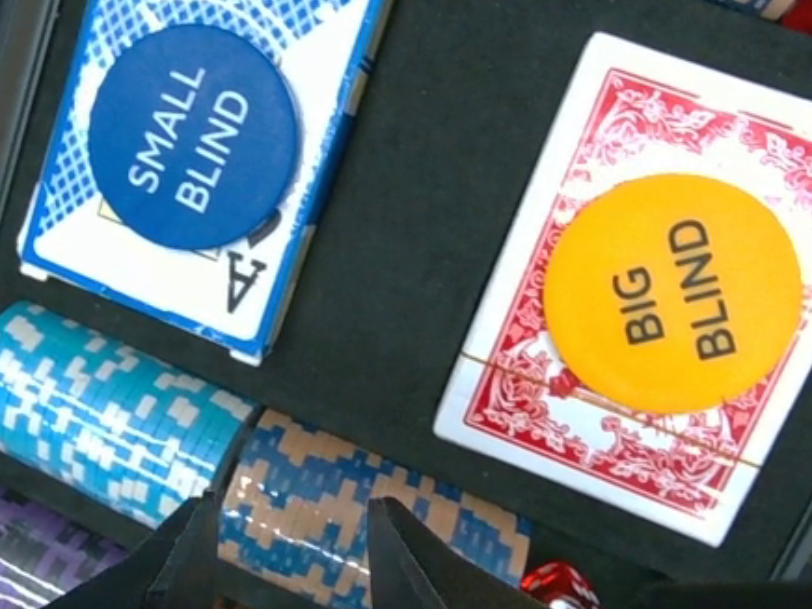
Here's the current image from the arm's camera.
* **measured depth of the blue disc at pixel (194, 131):** 7.0 inches
* **the orange disc at pixel (671, 289)–the blue disc at pixel (194, 131) distance:** 4.2 inches
* **the orange disc at pixel (671, 289) grasp width:** 2.0 inches
* **the orange disc at pixel (671, 289) camera depth:** 6.6 inches
